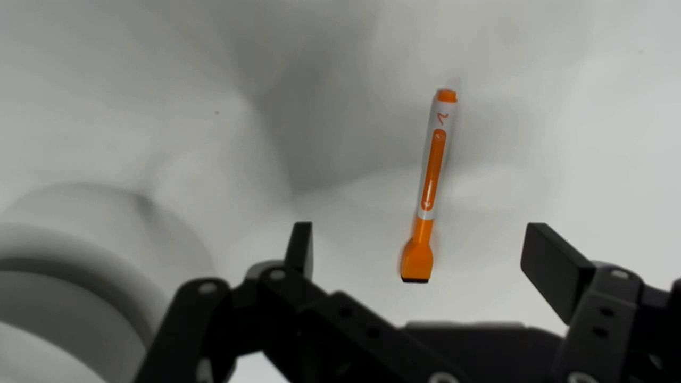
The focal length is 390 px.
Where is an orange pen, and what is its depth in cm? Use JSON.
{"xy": [417, 256], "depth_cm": 24.7}
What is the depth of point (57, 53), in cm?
19.5
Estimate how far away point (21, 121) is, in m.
0.21
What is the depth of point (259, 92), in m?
0.21
